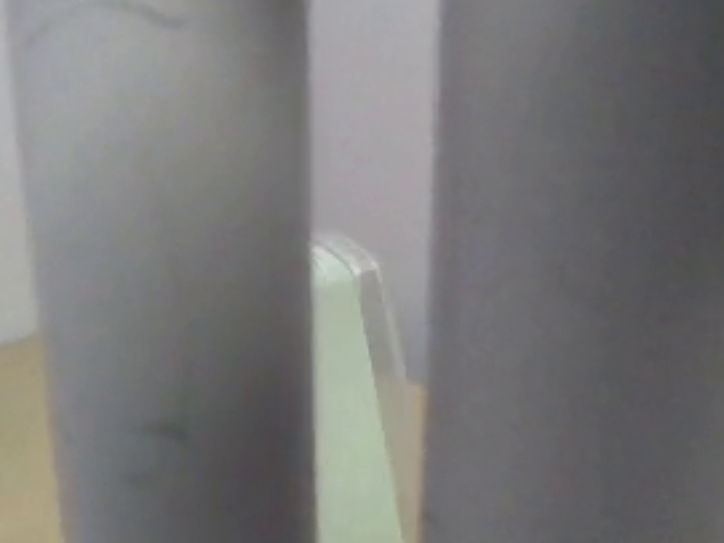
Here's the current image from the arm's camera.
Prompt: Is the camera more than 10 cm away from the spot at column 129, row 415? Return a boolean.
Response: False

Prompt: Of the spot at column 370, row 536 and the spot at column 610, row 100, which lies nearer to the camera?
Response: The spot at column 610, row 100

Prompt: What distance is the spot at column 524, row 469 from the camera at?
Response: 4.5 cm

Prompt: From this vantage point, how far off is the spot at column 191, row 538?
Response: 5.1 cm

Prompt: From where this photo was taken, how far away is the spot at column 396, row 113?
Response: 72.0 cm

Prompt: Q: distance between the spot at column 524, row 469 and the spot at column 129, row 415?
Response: 1.9 cm

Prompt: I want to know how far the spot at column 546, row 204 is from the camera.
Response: 4.2 cm

